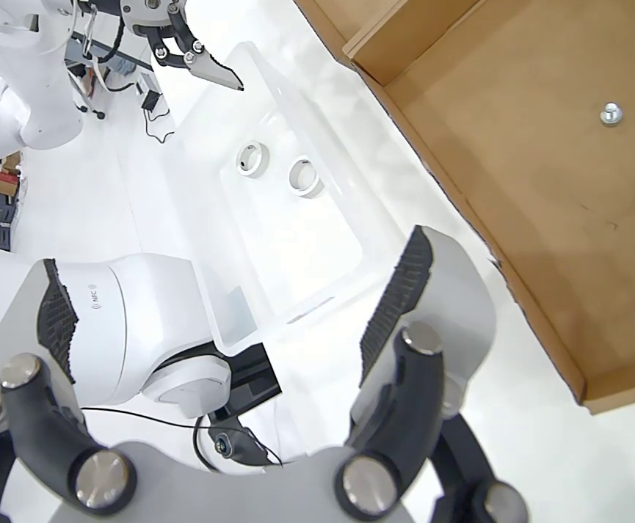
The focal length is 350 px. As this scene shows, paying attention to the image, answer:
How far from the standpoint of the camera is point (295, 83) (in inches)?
17.52

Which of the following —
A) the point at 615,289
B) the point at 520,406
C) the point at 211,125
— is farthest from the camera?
the point at 211,125

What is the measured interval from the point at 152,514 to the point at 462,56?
393mm

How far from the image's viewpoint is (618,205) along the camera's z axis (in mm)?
272

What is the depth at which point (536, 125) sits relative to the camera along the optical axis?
30.1 centimetres

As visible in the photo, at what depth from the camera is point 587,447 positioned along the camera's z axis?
27.8cm

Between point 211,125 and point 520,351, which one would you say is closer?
point 520,351

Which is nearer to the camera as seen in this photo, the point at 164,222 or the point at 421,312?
the point at 421,312

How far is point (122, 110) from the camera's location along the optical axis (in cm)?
220.3

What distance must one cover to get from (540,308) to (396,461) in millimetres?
272

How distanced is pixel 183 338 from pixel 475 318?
1.558 ft

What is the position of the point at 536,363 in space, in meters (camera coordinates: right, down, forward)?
(0.162, 0.077, 0.299)

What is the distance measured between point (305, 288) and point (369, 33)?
10.56 inches

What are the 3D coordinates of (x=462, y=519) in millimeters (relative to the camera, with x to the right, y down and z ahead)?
(28, 50, 74)

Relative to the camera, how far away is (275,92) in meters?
0.341

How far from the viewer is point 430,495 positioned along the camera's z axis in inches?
13.17

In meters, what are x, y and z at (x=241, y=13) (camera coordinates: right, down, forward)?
(-0.118, -0.389, 0.510)

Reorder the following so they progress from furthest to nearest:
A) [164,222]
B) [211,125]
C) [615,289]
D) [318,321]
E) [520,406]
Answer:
[164,222], [211,125], [318,321], [520,406], [615,289]

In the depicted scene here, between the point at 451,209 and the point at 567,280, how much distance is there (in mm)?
101

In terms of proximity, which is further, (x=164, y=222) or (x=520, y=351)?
(x=164, y=222)

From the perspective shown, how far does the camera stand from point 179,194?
1.434 ft

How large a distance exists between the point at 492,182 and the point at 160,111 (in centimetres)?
210.0

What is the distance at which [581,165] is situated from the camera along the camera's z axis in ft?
0.936
